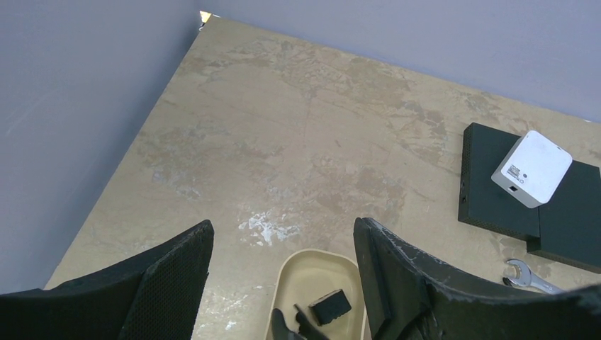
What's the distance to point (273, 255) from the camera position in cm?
38.4 centimeters
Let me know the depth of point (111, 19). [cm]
36.8 centimeters
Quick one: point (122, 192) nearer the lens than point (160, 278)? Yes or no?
no
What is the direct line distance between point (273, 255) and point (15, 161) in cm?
28.9 centimeters
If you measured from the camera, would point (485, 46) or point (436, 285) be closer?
point (436, 285)
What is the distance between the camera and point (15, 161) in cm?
30.3 centimeters
